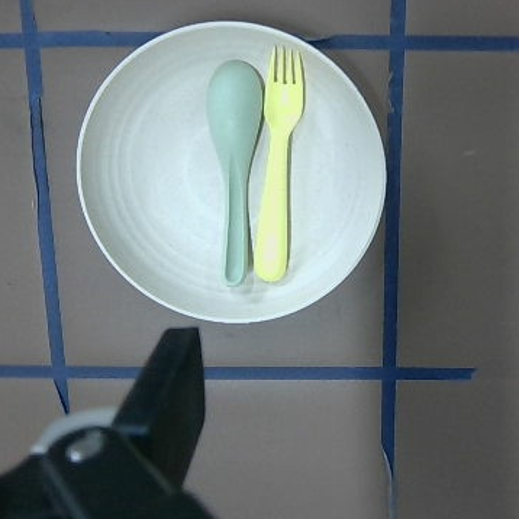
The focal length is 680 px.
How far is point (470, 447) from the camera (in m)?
0.505
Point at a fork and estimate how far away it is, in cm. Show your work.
Location: (283, 102)
Edge pixels: (272, 280), (287, 49)
Apparent size = sqrt((287 - 272)^2 + (280 - 49)^2) = 231 px
Real size ≈ 15.4 cm
Distance from the camera = focal length * real size / apparent size = 680 * 15.4 / 231 = 45.3 cm
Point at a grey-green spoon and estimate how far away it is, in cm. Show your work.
Location: (235, 87)
Edge pixels: (234, 60), (234, 284)
Apparent size = 284 - 60 = 224 px
Real size ≈ 15.1 cm
Distance from the camera = focal length * real size / apparent size = 680 * 15.1 / 224 = 45.8 cm
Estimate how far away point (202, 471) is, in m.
0.510
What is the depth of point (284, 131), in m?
0.443
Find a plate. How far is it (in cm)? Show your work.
Location: (148, 171)
Edge pixels: (77, 172), (384, 172)
Apparent size = 384 - 77 = 307 px
Real size ≈ 19.8 cm
Distance from the camera = focal length * real size / apparent size = 680 * 19.8 / 307 = 43.9 cm
